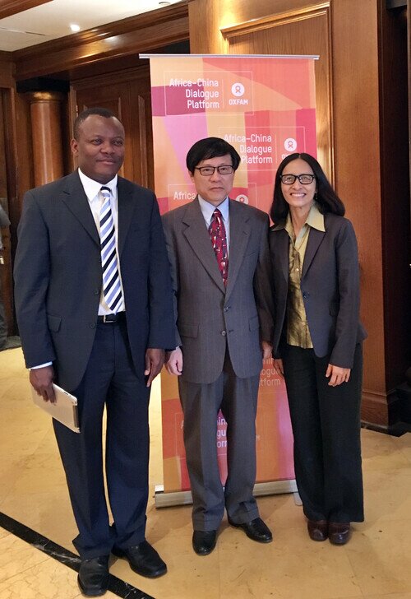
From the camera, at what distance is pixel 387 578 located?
2.30m

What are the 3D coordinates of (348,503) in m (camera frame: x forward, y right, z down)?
(2.53, 0.57, 0.81)

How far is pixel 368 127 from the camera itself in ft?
11.8

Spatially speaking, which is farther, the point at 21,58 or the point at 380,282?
the point at 21,58

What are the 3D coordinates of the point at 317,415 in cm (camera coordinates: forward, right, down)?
(253, 45, 46)

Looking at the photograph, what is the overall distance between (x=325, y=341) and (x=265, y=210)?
0.76 meters

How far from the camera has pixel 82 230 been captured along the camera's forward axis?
2.13 m

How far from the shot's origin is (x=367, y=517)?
9.01ft

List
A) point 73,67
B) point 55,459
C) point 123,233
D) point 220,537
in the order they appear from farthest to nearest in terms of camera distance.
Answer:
point 73,67
point 55,459
point 220,537
point 123,233

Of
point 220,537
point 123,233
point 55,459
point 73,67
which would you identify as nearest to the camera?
point 123,233

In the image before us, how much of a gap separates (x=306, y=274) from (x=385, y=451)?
1.54 metres

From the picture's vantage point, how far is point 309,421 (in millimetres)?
2525

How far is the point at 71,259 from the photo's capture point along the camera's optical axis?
6.96 feet

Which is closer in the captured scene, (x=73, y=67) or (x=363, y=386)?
(x=363, y=386)

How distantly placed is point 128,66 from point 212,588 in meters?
4.91

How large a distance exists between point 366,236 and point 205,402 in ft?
5.66

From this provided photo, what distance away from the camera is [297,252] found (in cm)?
241

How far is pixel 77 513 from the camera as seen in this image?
2.33m

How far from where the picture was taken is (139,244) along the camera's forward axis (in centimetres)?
223

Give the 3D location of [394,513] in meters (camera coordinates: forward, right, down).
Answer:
(2.78, 0.82, 0.93)

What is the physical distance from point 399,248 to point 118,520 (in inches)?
92.0

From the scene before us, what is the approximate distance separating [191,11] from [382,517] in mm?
3334

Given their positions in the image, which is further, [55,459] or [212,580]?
[55,459]
